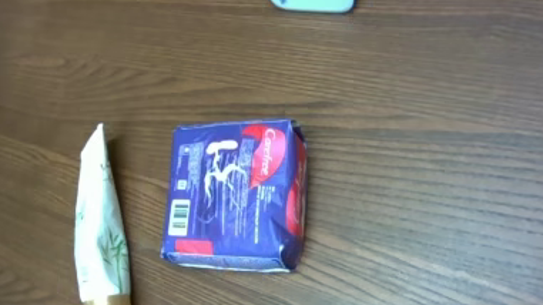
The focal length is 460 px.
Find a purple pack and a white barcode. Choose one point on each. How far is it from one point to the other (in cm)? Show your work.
Purple pack: at (234, 227), depth ≈ 39.2 cm
White barcode: at (180, 210), depth ≈ 42.2 cm
Gap in the image plane ≈ 5.0 cm
Depth gap = 42.2 - 39.2 = 3.0 cm
Total distance = sqrt(gap in the image plane^2 + depth gap^2) = sqrt(5.0^2 + 3.0^2) = 5.8 cm
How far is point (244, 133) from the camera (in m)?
0.407
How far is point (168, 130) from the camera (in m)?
0.517
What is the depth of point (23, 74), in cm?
64.7
